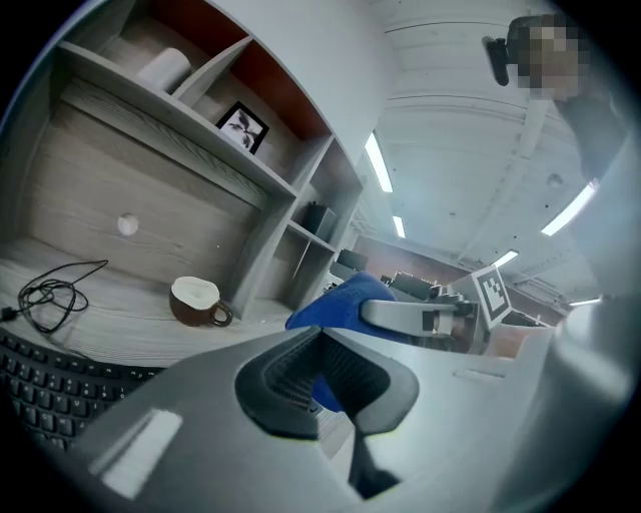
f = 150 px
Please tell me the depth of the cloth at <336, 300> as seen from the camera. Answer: Roughly 16.0 cm.
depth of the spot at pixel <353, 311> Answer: Roughly 15.3 cm.
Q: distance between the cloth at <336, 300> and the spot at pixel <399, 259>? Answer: Roughly 549.0 cm.
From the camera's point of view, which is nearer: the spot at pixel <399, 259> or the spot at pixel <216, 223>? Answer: The spot at pixel <216, 223>.
